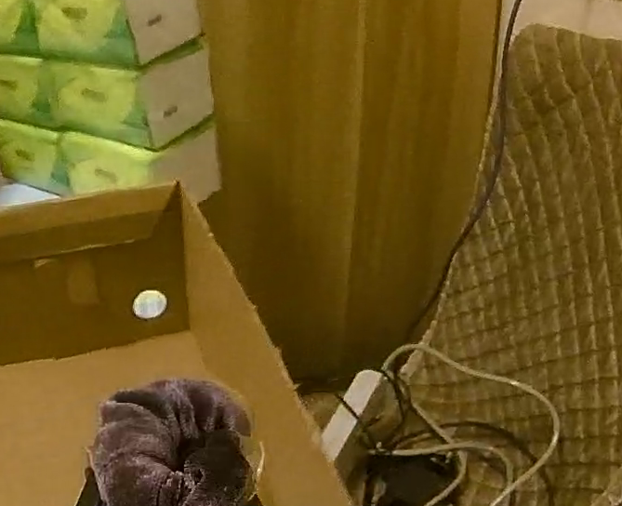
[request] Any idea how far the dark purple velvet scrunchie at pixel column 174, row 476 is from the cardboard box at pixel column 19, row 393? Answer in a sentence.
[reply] Measured in 3D, the distance from the dark purple velvet scrunchie at pixel column 174, row 476 to the cardboard box at pixel column 19, row 393 is 39.7 cm.
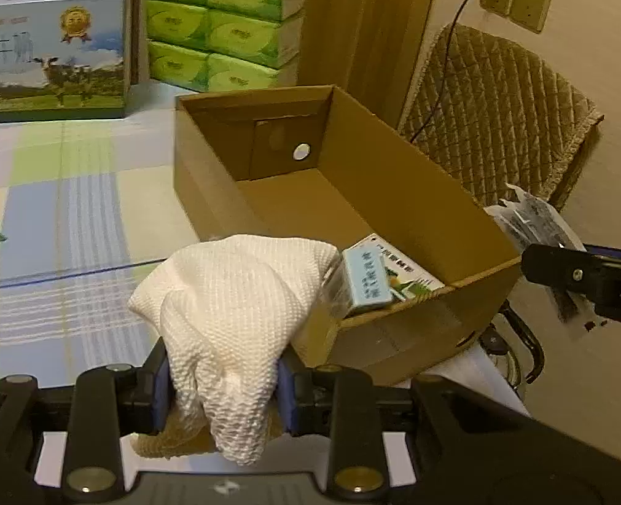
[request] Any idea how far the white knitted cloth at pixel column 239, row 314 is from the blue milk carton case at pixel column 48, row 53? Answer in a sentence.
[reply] Measured in 3D, the distance from the white knitted cloth at pixel column 239, row 314 to the blue milk carton case at pixel column 48, row 53 is 63.0 cm.
